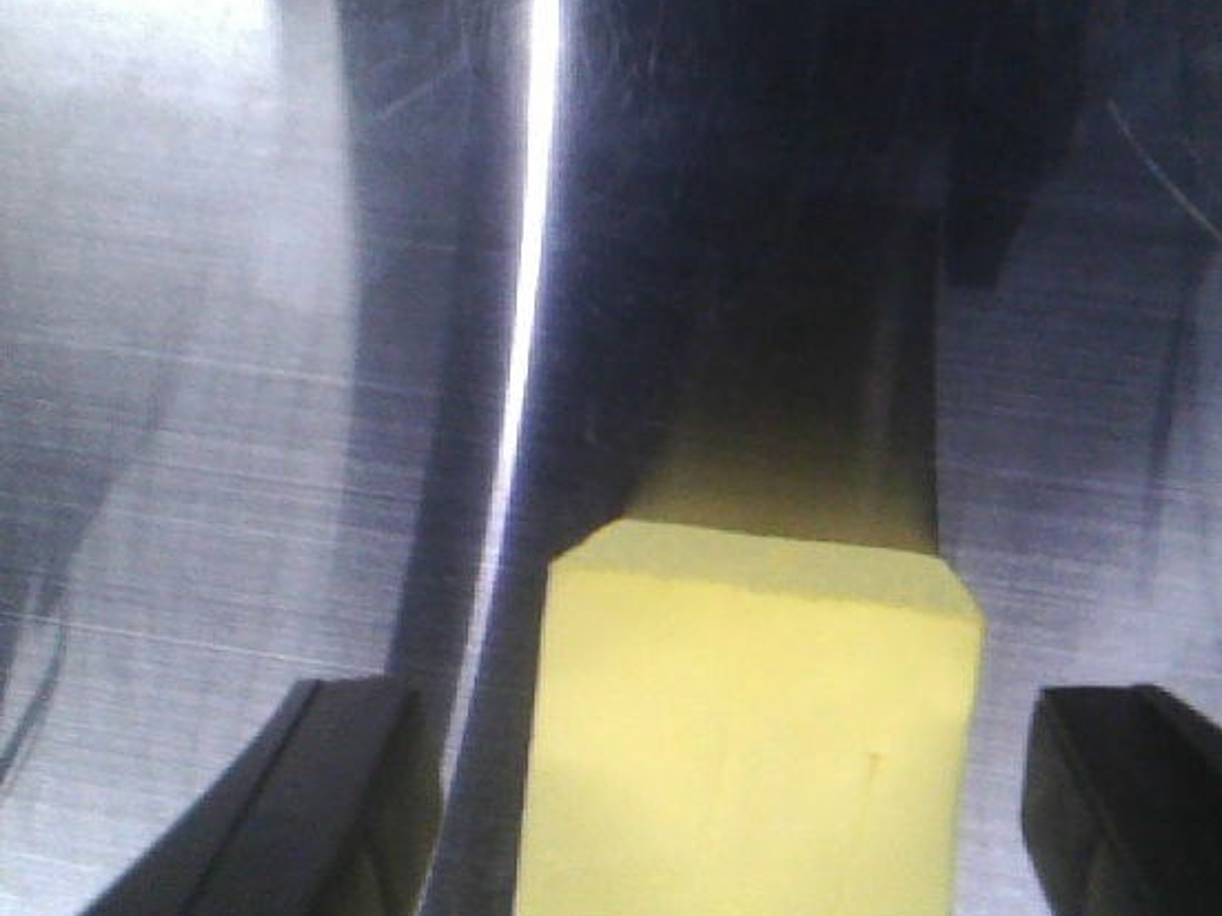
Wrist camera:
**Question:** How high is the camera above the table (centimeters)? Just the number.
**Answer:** 19.5

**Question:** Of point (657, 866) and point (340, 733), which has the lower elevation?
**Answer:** point (657, 866)

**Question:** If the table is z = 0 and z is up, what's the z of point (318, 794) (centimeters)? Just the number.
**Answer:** 11.1

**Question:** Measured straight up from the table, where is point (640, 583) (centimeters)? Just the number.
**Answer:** 6.2

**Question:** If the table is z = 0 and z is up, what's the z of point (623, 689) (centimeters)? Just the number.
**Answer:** 6.2

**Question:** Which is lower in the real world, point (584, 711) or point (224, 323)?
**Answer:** point (224, 323)

